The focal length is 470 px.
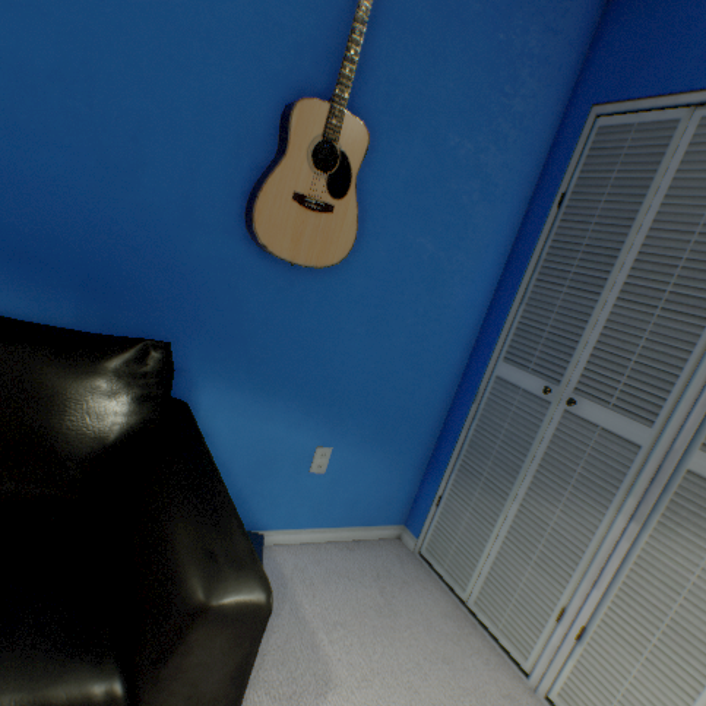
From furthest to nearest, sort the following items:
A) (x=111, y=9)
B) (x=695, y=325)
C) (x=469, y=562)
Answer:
(x=469, y=562), (x=695, y=325), (x=111, y=9)

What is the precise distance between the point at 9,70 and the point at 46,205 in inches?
12.3

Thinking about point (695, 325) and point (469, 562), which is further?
point (469, 562)

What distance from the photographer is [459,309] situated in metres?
2.13

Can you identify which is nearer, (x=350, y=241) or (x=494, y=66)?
(x=350, y=241)

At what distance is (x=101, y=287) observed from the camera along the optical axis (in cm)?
143

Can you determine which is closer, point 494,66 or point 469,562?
point 494,66

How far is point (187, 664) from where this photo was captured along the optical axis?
0.78 meters

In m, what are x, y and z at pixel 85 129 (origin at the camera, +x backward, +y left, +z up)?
(-1.31, 0.74, 0.60)

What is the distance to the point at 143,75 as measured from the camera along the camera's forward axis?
52.6 inches

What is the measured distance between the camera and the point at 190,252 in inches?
60.0

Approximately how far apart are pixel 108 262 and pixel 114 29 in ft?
1.95

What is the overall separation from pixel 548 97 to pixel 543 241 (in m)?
0.55

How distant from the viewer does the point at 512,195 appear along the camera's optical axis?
6.80 ft

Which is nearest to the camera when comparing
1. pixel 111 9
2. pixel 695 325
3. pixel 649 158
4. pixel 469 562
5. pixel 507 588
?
pixel 111 9

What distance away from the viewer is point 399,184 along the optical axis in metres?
1.81

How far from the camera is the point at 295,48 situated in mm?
1505

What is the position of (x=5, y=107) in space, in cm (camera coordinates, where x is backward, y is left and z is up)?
(-121, 89, 62)

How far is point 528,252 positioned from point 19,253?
1.85 meters

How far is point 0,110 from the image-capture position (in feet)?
3.96

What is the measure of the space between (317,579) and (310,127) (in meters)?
1.71

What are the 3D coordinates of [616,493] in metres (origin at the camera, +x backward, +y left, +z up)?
(-1.60, -0.88, -0.48)

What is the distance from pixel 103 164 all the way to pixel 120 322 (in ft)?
1.50
